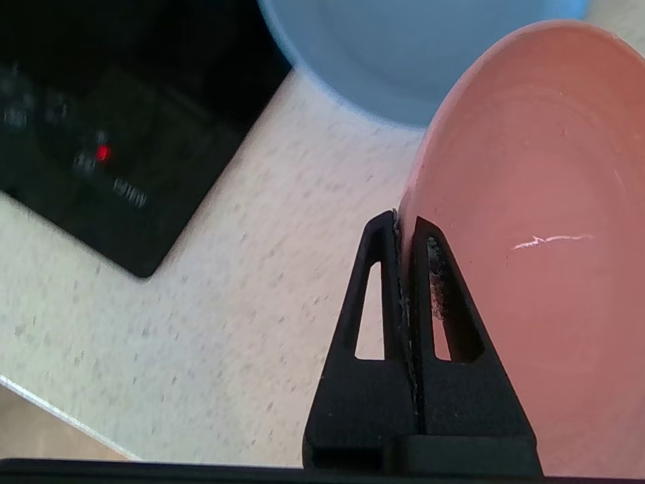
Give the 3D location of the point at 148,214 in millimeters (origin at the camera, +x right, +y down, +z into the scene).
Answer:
(-110, -17, 288)

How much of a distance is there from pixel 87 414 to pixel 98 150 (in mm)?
169

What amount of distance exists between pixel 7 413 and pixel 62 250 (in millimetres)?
1114

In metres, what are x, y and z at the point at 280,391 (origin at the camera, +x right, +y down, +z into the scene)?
(-0.027, 0.099, 0.293)

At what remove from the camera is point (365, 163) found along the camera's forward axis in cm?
29.1

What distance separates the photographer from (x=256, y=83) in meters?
0.29

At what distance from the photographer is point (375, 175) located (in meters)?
0.29

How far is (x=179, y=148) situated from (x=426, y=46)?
0.17 meters

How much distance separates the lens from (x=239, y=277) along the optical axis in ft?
0.96

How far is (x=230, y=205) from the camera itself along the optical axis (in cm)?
29.1

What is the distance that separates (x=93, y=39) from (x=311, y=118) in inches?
5.63

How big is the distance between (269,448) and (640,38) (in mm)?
373

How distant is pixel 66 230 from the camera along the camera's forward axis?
11.32 inches

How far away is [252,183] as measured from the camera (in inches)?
11.46

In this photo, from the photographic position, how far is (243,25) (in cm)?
28.9

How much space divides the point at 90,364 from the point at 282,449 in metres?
0.14

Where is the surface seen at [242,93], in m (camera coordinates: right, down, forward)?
(-0.051, -0.096, 0.289)

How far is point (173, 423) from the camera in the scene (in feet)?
0.96
